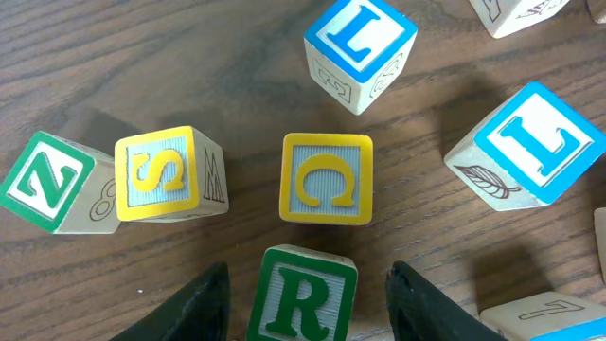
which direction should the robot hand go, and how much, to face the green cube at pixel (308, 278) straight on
Right: 0.2 cm, up: 0.0 cm.
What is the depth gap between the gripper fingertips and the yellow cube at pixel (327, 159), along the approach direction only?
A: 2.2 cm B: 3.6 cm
A
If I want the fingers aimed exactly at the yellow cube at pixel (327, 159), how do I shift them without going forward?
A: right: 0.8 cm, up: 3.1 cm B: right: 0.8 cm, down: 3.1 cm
A
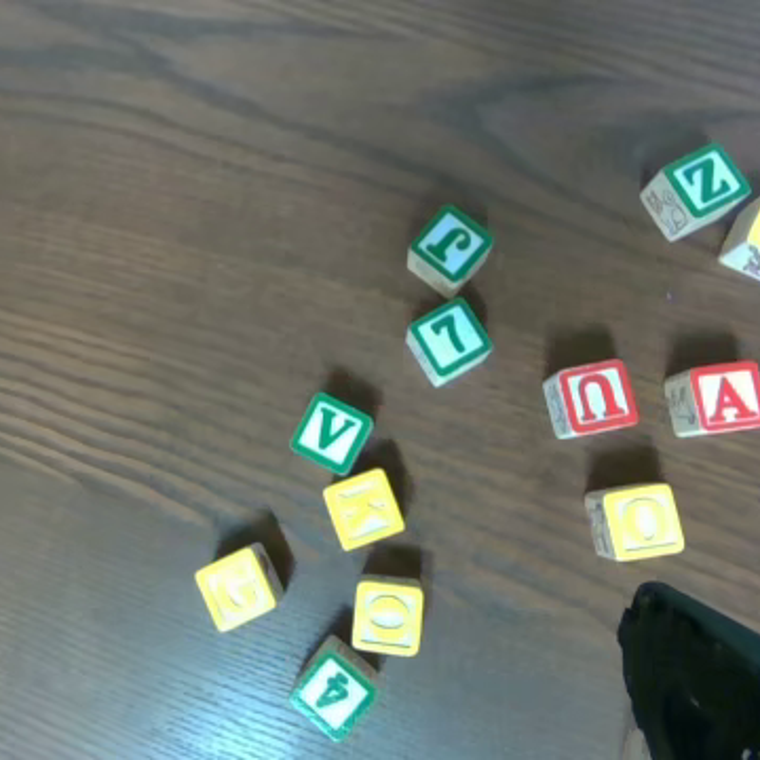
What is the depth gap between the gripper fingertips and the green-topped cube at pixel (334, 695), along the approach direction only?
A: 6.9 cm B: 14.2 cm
B
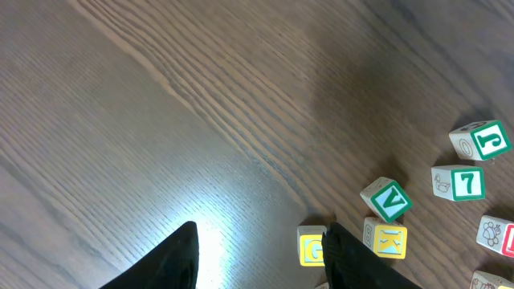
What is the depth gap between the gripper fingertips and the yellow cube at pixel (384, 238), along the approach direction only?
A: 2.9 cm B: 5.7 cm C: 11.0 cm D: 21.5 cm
C
